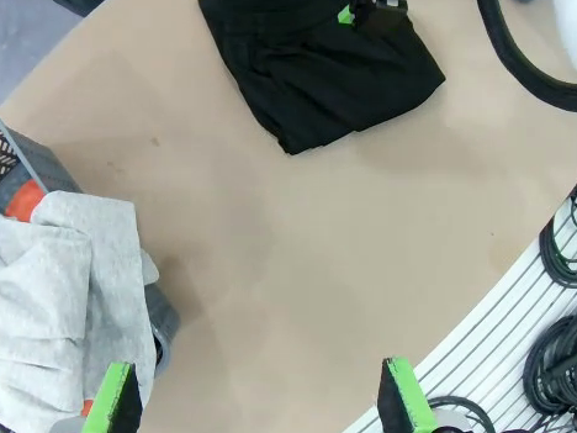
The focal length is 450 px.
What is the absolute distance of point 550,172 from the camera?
1.726 feet

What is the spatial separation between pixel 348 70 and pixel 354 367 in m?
0.339

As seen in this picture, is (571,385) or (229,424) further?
(571,385)

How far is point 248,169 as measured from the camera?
497 millimetres

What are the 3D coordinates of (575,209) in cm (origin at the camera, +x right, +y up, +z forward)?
(50.0, 1.6, 66.5)

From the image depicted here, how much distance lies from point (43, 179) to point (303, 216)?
0.279 m

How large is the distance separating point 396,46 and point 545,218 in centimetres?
29.6

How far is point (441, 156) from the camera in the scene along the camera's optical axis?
0.514m

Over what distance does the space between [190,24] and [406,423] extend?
505 millimetres

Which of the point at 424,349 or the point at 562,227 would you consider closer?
the point at 424,349

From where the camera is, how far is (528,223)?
523 mm

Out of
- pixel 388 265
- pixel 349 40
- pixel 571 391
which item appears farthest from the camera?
pixel 571 391

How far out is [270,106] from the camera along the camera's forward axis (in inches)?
18.34

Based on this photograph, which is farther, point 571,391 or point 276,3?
point 571,391

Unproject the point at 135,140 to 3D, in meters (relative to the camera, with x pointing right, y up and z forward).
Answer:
(-0.176, 0.089, 0.489)

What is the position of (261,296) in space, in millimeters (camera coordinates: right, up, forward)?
(-29, -90, 498)

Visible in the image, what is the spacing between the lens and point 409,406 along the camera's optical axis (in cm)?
10.7

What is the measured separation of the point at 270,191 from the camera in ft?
1.637

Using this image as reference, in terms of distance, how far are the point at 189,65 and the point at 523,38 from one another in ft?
1.476

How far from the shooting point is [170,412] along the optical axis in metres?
0.490

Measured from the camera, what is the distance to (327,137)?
1.583ft

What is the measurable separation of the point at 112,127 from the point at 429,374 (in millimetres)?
586

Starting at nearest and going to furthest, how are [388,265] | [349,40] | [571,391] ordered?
[349,40] < [388,265] < [571,391]
